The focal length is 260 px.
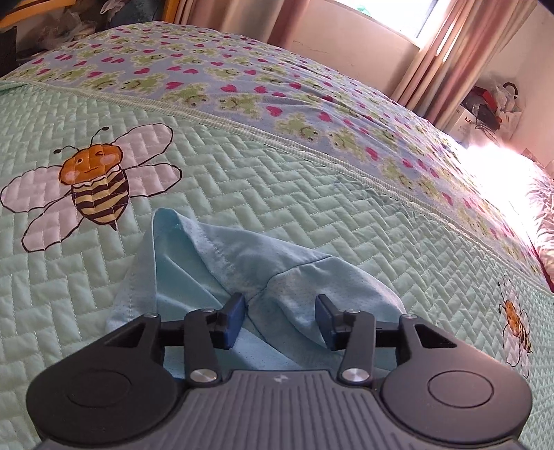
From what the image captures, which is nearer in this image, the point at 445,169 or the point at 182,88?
the point at 182,88

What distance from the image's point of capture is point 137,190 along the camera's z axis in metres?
0.183

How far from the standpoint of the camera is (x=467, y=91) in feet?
3.999

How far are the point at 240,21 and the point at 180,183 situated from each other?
5.410ft

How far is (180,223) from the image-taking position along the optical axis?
0.162m

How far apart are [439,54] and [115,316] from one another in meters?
2.066

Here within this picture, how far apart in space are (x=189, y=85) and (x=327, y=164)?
0.257m

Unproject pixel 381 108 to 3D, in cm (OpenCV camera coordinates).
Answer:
(30.2, -39.0, 65.6)

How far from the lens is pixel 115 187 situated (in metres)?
0.176

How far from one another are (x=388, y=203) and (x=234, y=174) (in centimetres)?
18.8

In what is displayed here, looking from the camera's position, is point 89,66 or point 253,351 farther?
point 89,66

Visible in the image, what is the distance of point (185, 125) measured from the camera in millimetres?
261

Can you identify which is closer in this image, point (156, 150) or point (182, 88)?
point (156, 150)

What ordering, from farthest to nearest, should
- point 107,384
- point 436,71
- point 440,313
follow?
point 436,71 → point 440,313 → point 107,384

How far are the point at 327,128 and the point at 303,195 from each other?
0.675 feet

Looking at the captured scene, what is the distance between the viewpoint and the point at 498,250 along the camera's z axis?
1.271 feet

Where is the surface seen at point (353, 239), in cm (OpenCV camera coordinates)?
(6.8, -0.1, 23.2)

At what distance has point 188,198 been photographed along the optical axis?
0.646 ft

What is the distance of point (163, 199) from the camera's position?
0.615 ft

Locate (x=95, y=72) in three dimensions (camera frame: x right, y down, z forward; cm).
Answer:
(-33.2, -30.1, 30.1)

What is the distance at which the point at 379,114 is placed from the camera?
593 mm

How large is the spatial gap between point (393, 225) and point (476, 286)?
15.7 centimetres

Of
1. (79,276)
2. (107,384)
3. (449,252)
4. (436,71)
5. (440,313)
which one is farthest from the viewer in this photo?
(436,71)
